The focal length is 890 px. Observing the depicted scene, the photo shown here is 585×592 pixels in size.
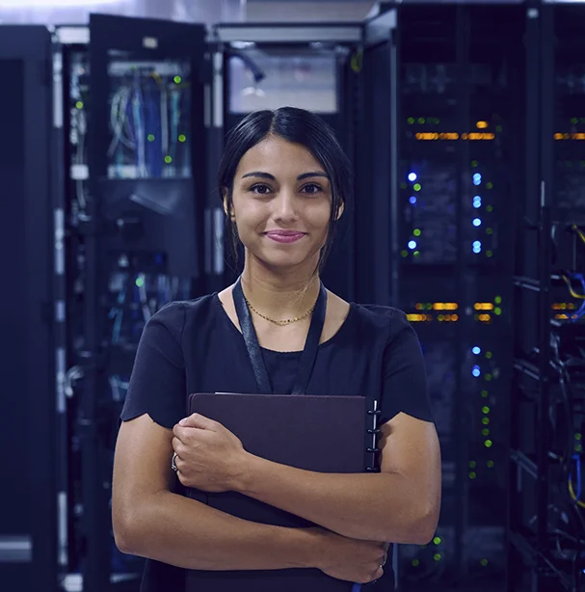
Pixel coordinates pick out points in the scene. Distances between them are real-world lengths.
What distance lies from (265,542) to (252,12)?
3.34 m

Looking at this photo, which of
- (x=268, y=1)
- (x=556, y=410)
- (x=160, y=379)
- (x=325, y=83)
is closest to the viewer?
(x=160, y=379)

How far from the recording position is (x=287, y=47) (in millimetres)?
3385

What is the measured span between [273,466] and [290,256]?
30cm

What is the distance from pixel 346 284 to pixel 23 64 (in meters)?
1.61

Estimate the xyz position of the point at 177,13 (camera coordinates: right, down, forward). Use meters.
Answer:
(-0.50, -1.22, 3.82)

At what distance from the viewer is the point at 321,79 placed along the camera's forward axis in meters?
3.41

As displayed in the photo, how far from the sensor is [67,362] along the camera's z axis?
10.8 ft

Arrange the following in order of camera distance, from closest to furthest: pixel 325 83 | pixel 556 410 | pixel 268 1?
1. pixel 556 410
2. pixel 325 83
3. pixel 268 1

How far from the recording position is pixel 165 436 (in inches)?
49.3

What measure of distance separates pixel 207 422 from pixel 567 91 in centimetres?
243

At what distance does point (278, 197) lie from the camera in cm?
126

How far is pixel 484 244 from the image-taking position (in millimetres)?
3236

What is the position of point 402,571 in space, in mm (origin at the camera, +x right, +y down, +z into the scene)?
(391, 978, 3150)

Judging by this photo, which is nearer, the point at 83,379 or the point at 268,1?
the point at 83,379

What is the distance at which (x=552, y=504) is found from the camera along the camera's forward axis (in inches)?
119

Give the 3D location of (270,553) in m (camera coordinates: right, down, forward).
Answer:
(-0.03, 0.35, 1.20)

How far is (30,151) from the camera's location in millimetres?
3219

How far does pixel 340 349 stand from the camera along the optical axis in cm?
131

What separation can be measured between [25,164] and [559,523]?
230cm

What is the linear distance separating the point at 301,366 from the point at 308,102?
7.43 feet

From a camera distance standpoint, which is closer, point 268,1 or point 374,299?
point 374,299
